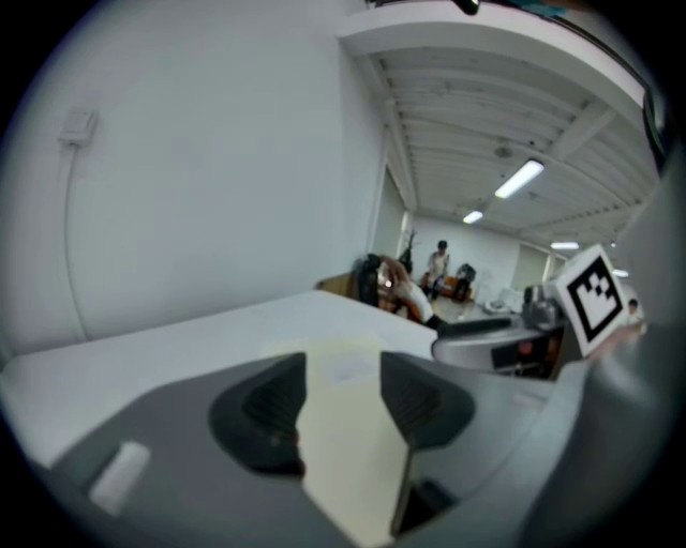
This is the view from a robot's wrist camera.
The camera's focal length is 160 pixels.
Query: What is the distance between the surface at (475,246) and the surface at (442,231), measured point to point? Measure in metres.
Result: around 1.204 m
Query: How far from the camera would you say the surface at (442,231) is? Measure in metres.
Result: around 4.564 m
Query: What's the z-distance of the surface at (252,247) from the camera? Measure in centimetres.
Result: around 55.8 cm
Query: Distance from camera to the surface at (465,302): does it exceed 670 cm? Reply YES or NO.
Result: NO
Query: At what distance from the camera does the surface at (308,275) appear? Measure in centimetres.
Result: around 91.7 cm
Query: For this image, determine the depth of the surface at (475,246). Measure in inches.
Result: around 167.8 in
